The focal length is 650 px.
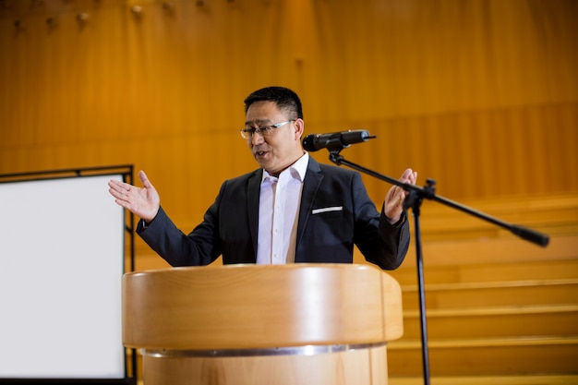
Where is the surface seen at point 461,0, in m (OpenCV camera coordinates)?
(1.48, -1.65, 5.61)

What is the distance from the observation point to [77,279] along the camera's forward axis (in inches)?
121

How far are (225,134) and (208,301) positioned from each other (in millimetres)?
4756

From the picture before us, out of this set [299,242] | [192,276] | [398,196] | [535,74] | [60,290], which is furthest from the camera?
[535,74]

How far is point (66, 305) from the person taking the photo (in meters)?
3.06

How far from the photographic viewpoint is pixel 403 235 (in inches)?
62.1

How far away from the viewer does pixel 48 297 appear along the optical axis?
121 inches

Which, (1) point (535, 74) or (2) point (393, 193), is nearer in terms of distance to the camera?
(2) point (393, 193)

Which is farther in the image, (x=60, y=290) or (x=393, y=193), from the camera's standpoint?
(x=60, y=290)

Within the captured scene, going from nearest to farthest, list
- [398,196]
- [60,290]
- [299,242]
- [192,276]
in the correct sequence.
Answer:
[192,276], [398,196], [299,242], [60,290]

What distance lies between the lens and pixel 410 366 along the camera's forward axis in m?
3.54

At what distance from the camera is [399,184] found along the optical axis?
4.39 feet

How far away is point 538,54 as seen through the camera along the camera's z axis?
544 cm

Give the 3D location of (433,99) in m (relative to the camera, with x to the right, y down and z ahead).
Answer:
(1.24, -0.80, 5.58)

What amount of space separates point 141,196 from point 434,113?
170 inches

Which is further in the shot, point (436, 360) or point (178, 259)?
point (436, 360)

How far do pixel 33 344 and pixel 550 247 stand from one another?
122 inches

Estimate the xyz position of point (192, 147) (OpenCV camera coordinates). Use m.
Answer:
(-0.86, -0.40, 5.84)

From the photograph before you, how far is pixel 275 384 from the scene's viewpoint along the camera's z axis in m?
1.10

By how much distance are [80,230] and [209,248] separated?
1.36 metres

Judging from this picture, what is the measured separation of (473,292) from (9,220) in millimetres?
2615

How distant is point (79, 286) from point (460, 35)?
3.93 meters

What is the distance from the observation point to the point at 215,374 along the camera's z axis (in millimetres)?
1107
